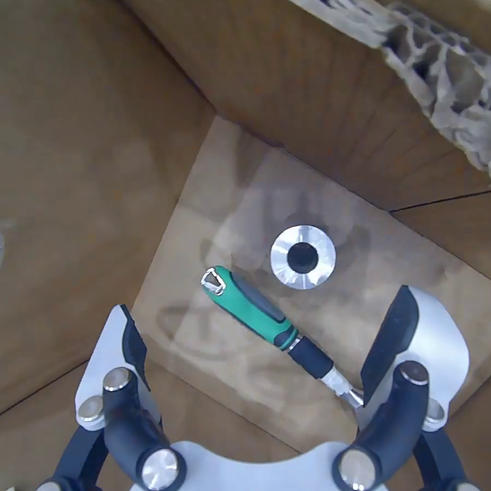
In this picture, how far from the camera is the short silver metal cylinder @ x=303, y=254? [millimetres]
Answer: 168 millimetres
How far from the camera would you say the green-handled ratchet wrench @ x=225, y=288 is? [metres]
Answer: 0.204 metres
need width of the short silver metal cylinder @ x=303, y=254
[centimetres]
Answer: 4.1 centimetres
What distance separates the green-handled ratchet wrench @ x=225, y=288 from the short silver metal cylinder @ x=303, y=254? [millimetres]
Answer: 70 millimetres
